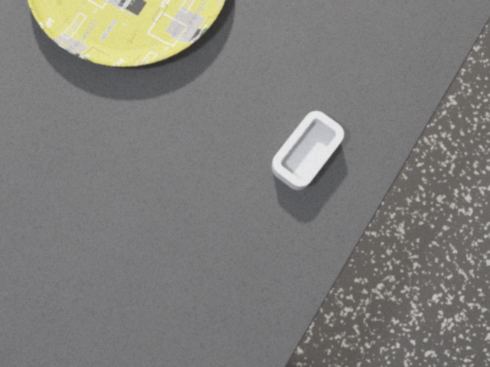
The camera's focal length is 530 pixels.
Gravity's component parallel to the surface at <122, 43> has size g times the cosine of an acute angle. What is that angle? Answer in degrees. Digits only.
90

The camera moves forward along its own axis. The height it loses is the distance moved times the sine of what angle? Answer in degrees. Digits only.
79

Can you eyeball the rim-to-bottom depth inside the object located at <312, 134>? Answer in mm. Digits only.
15

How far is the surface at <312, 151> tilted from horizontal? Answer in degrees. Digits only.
0

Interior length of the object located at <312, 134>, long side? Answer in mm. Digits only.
66

